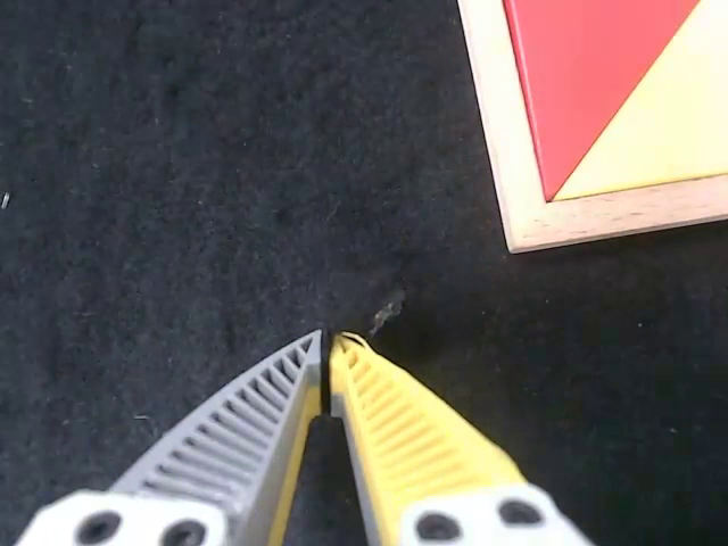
> I want to know how far the spot at pixel (x=147, y=66) is from the camera. Answer in millimetres.
From the lens, the spot at pixel (x=147, y=66) is about 154 millimetres away.
> Tell me if the spot at pixel (x=91, y=59) is farther away than the spot at pixel (x=491, y=231). Return a boolean.
True
> Say whether the spot at pixel (x=406, y=355) is located less than 300 millimetres from the camera that shot this. Return a boolean.
True
> How far away does the spot at pixel (x=77, y=319) sit from the point where this was shot, in millimetres?
The camera depth at the spot at pixel (x=77, y=319) is 144 millimetres.
> The spot at pixel (x=187, y=403): less than 300 millimetres from camera? Return a boolean.
True
